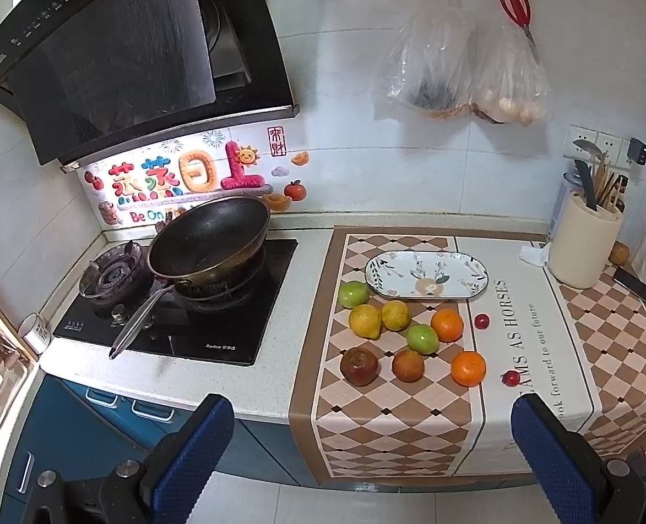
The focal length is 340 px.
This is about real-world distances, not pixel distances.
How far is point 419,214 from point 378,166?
177 millimetres

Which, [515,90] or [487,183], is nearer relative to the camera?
[515,90]

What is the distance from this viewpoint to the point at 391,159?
2.649ft

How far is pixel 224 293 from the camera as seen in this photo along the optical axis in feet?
2.34

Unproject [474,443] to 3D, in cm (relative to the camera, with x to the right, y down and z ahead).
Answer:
(26.7, 32.7, 49.9)

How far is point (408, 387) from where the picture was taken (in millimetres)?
538

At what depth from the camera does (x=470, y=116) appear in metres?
0.69

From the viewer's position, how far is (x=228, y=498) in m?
1.04

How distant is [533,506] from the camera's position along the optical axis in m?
0.82

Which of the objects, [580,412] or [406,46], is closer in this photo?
[580,412]

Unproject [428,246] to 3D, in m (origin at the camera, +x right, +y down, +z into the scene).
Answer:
(0.270, -0.042, 0.837)

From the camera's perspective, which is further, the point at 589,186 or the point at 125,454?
the point at 125,454

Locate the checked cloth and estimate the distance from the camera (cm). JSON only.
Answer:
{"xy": [396, 418], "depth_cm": 49.7}

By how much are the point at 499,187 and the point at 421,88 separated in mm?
381

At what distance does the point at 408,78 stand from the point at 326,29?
0.24 meters

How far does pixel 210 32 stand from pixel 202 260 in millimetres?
538

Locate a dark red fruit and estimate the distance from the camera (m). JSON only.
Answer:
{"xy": [359, 366], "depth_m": 0.534}

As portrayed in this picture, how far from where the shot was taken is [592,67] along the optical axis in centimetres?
50.7

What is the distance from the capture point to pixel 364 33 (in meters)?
0.61
